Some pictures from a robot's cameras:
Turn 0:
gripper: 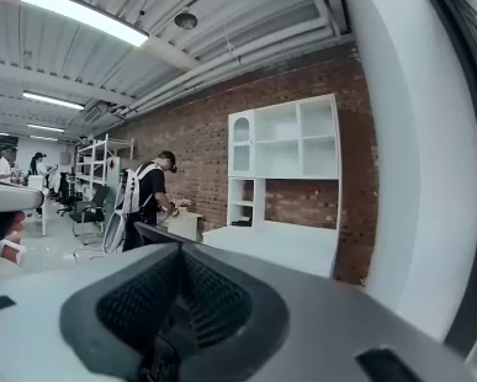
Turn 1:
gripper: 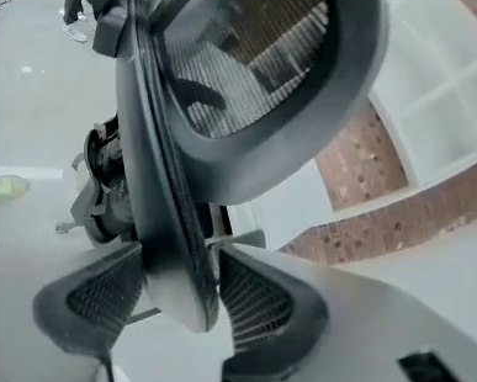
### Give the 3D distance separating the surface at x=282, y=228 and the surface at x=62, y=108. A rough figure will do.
around 5 ft

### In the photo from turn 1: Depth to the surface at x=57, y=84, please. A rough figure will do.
around 2 ft

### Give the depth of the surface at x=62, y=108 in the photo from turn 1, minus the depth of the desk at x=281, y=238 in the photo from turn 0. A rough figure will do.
-3 ft

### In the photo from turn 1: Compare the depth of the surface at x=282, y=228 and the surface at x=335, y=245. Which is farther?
the surface at x=335, y=245

